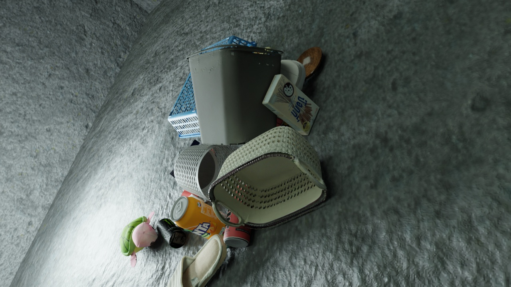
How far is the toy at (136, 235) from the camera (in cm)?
122.3
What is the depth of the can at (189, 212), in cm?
108.0
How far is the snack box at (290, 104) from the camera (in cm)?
88.4
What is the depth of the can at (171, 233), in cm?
110.4
